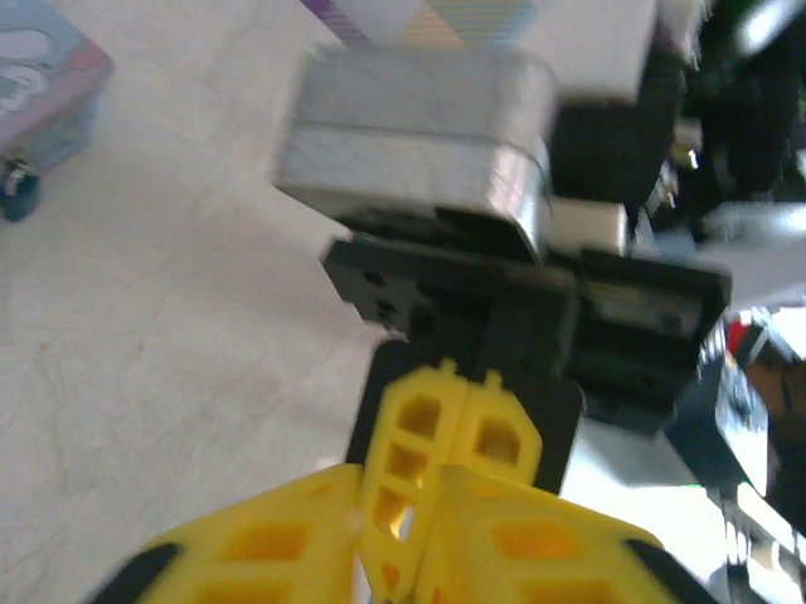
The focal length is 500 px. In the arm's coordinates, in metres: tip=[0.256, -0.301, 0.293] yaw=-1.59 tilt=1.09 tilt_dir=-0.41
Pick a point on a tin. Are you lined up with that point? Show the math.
Tin: at (44, 74)
Where the gripper would land, going straight down: (126, 548)
Error right in the picture ≈ -0.116 m
Error up in the picture ≈ 0.241 m
Picture right, in the arm's axes = (cos(yaw), sin(yaw)) = (cos(-1.59), sin(-1.59)) = (-0.019, -1.000)
Picture up, in the arm's axes = (-sin(yaw), cos(yaw)) = (1.000, -0.019)
Move = error right × picture right + error up × picture up = -0.116 × (-0.019, -1.000) + 0.241 × (1.000, -0.019) = (0.243, 0.111) m
Goal = tip + move = (0.256, -0.301) + (0.243, 0.111) = (0.499, -0.190) m
Distance to move = √(0.243² + 0.111²) = 0.267 m
Lined up (within 0.02 m)? 0.267 ≥ 0.02, so no
